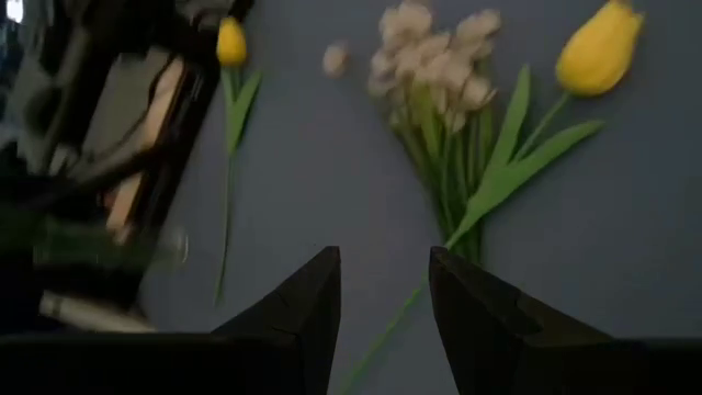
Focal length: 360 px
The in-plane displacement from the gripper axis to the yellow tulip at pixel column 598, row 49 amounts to 4.8 in right and 2.5 in up.
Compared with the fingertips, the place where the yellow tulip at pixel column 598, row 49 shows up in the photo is higher.
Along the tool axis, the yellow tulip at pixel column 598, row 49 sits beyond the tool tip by 4.5 in.
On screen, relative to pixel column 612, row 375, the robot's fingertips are higher.
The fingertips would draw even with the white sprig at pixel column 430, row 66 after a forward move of 6.2 in.
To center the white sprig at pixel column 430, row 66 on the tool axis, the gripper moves 1.6 in right and 2.2 in up.
